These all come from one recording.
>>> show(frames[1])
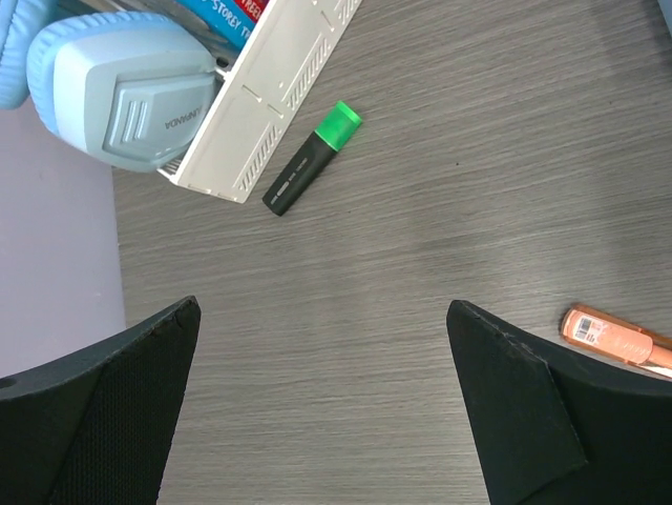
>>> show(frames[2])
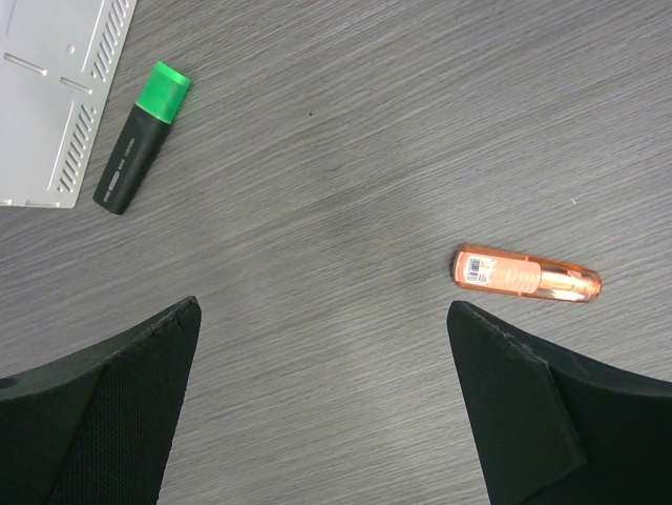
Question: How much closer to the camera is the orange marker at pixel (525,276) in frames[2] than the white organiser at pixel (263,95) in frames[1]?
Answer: 7 centimeters

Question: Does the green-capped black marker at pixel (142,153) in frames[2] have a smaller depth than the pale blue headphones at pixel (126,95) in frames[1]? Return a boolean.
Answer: False

